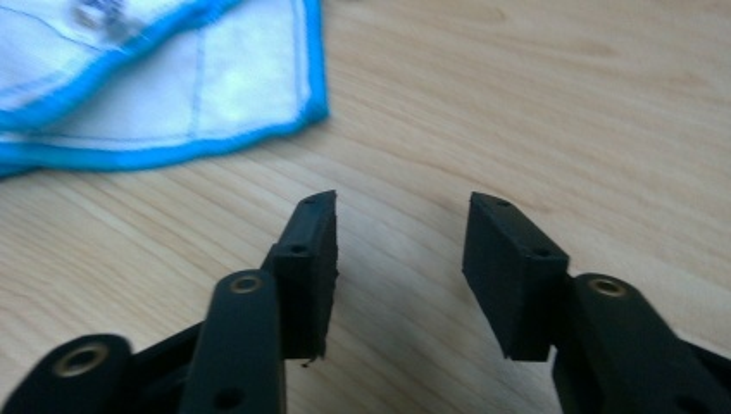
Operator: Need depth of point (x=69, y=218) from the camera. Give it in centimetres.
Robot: 12.2
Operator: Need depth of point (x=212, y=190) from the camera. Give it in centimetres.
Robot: 12.8
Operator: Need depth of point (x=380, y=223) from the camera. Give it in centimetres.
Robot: 12.2
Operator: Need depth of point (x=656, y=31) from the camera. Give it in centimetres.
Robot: 17.4
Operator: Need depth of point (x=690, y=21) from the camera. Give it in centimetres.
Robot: 17.7
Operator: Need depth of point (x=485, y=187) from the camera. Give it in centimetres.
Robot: 12.9
